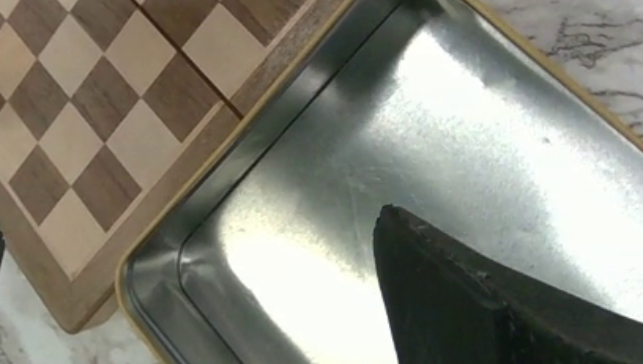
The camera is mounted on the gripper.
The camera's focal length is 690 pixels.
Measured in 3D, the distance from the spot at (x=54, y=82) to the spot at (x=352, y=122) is 5.9 inches.
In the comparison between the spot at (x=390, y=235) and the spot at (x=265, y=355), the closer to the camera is the spot at (x=390, y=235).
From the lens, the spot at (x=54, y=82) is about 12.7 inches away.
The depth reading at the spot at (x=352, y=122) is 11.7 inches.
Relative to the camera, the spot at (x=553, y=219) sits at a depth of 10.8 inches.
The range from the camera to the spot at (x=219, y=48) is 11.5 inches.
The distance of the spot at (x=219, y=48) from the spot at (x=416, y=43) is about 3.2 inches.
